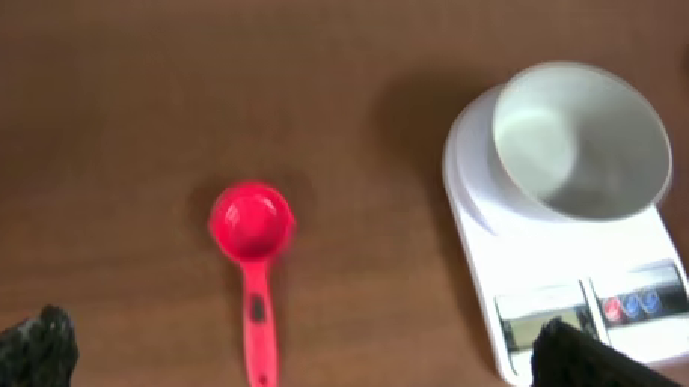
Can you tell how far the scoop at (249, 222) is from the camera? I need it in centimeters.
38.1 cm.
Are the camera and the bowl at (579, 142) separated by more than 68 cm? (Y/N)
N.
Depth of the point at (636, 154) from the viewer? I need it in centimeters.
36.9 cm.
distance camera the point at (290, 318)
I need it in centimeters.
37.0 cm.
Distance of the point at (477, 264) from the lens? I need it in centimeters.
37.3 cm.
